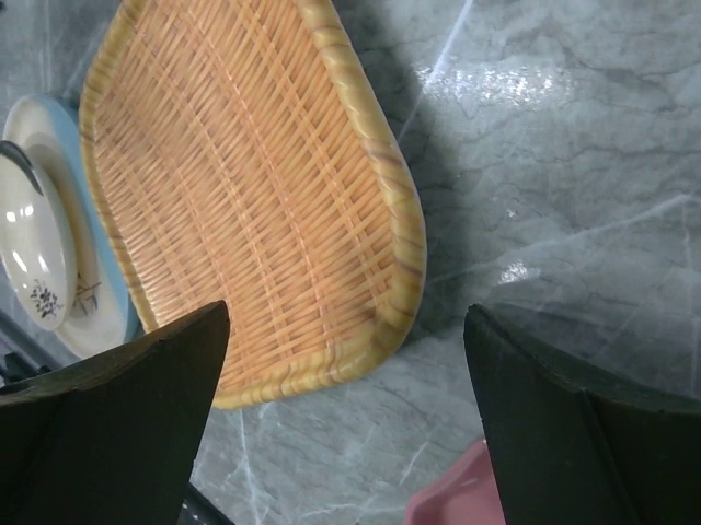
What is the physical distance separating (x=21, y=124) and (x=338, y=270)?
0.326 metres

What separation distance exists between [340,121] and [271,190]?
53mm

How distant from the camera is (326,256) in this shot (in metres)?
0.171

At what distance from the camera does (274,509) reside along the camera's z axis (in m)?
0.261

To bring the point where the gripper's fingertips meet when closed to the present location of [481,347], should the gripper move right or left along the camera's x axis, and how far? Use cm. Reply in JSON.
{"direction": "right", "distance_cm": 4.2}

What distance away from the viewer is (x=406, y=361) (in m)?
0.178

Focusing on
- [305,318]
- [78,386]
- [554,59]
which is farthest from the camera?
[305,318]

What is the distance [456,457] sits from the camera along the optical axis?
17.4cm

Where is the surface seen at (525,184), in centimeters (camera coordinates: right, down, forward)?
(5.3, -2.4, 13.6)

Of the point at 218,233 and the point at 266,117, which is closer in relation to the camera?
the point at 266,117

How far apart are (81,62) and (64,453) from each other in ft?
0.989

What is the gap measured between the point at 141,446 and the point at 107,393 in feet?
0.064

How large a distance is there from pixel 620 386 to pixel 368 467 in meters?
0.154

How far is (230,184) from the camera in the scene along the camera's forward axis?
20.2cm

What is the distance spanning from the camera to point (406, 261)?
0.137 m

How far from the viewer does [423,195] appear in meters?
0.158

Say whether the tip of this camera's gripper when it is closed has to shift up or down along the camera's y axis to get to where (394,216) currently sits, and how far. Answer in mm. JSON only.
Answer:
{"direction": "up", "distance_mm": 32}

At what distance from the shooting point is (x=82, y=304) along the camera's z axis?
343 mm

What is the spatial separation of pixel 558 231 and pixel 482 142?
0.037 m

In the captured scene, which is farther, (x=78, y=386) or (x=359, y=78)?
(x=359, y=78)

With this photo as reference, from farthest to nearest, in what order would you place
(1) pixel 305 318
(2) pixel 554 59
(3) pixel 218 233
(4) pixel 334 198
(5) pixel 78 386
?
(3) pixel 218 233 > (1) pixel 305 318 > (4) pixel 334 198 > (2) pixel 554 59 > (5) pixel 78 386

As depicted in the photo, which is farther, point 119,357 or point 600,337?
point 600,337

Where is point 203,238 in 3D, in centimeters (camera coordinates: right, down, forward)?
(-8.0, -1.1, 22.1)

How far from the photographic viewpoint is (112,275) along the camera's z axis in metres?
0.303

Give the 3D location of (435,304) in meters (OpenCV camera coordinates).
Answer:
(0.029, 0.017, 0.165)

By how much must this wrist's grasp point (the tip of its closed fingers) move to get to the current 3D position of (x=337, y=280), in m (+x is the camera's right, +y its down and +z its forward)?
(-0.003, -0.011, 0.019)

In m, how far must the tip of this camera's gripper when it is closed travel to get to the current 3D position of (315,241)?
0.038
